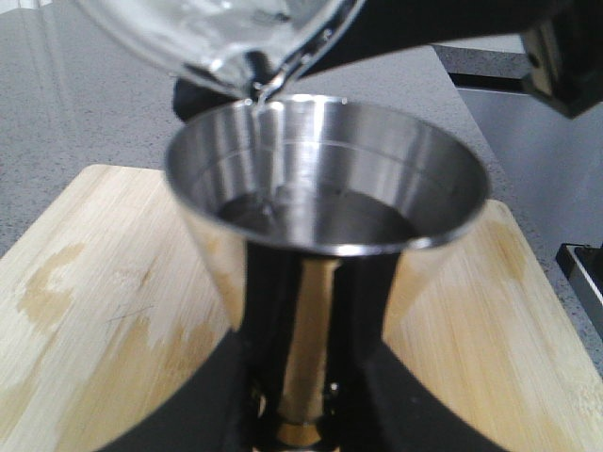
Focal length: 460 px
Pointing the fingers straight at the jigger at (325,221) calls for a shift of one centimetre right and four centimetres up.
